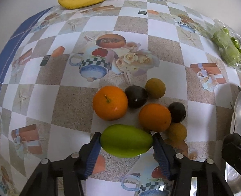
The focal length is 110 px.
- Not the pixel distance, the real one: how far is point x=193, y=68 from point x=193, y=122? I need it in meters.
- 0.096 meters.
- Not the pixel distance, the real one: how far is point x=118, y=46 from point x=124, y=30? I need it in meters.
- 0.048 meters.
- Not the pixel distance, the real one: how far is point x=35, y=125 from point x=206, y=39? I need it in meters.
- 0.406 meters.
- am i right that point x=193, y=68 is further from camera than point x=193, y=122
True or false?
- True.
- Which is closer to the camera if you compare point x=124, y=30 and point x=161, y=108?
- Point x=161, y=108.
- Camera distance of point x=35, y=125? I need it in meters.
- 0.135 meters.
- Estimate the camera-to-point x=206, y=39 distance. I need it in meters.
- 0.184 meters.
